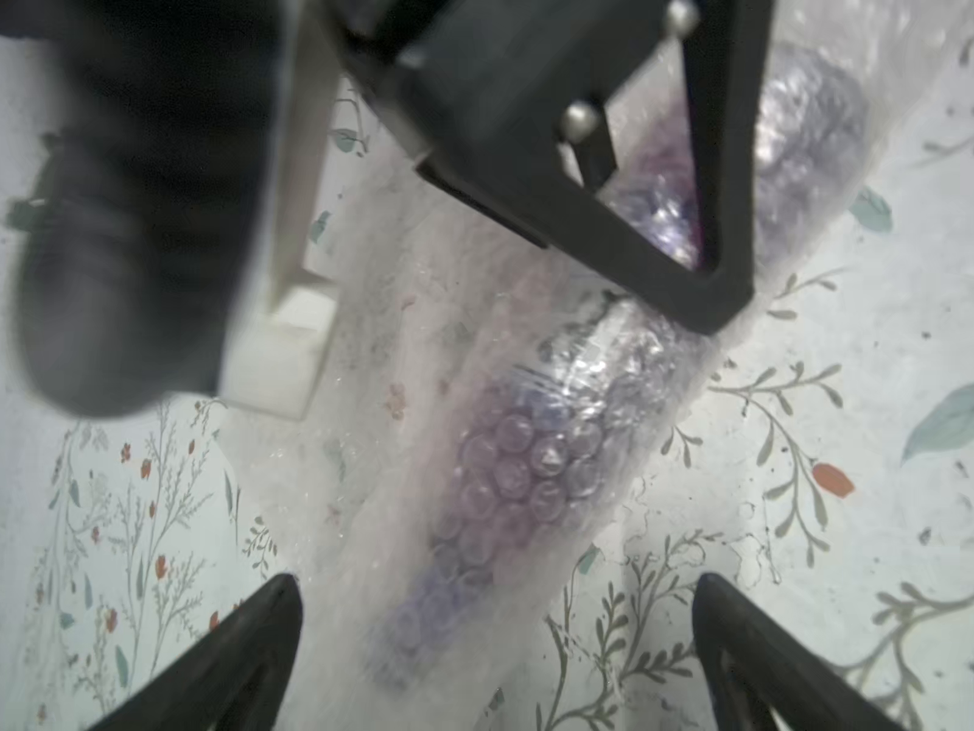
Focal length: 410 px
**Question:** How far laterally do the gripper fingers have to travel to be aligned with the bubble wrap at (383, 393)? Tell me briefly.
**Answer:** 6.0 centimeters left to line up with the bubble wrap at (383, 393).

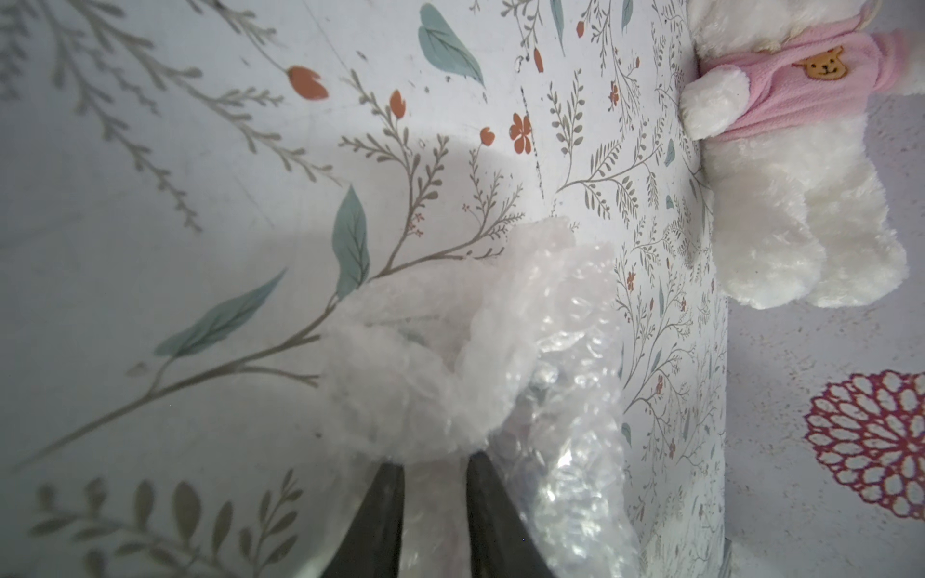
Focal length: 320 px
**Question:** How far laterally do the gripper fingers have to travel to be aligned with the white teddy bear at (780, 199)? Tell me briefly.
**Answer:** 29.5 centimeters right to line up with the white teddy bear at (780, 199).

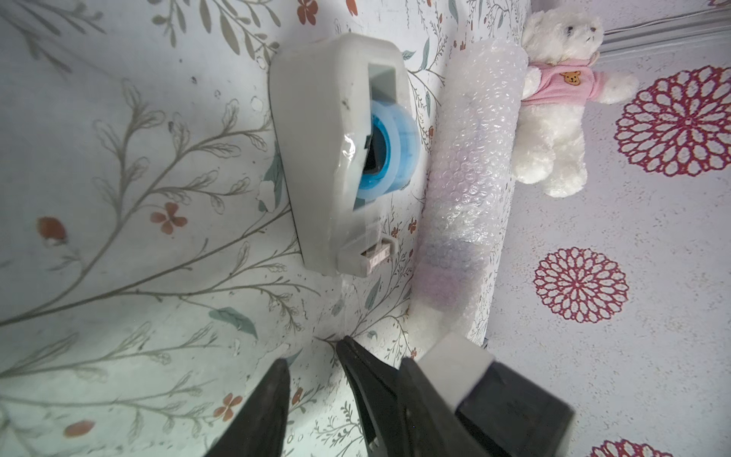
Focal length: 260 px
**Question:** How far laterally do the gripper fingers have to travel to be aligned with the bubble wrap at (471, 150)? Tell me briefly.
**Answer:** 11.6 centimeters right to line up with the bubble wrap at (471, 150).

